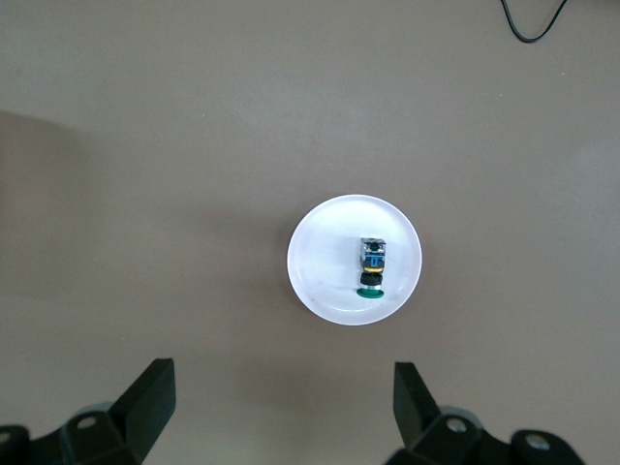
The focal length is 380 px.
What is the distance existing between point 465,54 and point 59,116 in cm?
55.1

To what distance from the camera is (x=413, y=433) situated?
0.119 metres

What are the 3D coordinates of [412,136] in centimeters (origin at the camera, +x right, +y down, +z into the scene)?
(13.5, -13.3, 50.7)

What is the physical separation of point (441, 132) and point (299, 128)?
7.54 inches

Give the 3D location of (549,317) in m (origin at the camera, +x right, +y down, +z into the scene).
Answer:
(0.352, 0.123, 0.550)

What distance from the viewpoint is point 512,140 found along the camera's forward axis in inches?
19.97

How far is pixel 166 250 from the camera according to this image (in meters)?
0.536

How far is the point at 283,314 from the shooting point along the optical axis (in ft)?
1.811

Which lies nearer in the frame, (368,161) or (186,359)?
(368,161)

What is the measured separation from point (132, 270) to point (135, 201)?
0.335 ft

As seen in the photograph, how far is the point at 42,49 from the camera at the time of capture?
490mm

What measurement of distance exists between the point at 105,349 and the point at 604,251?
2.460 ft

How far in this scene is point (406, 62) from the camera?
49.1cm

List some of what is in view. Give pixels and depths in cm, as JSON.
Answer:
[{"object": "green-capped switch", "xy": [370, 266], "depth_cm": 50.1}, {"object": "white plate", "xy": [320, 272], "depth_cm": 53.6}]

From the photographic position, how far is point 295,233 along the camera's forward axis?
1.694ft

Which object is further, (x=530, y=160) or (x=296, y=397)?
(x=296, y=397)

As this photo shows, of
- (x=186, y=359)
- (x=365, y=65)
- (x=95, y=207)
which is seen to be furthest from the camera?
(x=186, y=359)

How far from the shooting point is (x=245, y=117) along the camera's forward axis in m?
0.504
